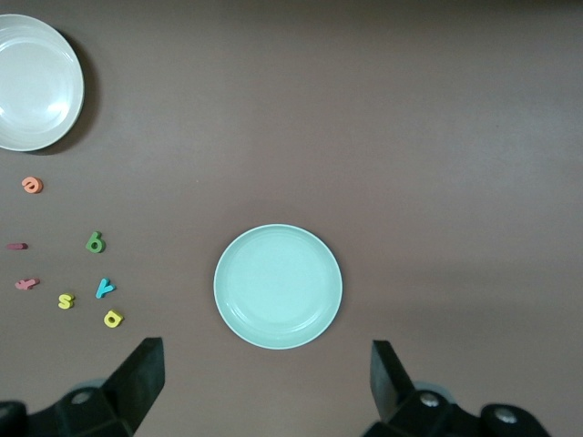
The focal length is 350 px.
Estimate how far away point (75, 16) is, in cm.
53.7
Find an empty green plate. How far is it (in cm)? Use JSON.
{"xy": [279, 286], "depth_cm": 56.1}
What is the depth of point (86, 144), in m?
0.554
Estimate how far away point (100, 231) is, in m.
0.567
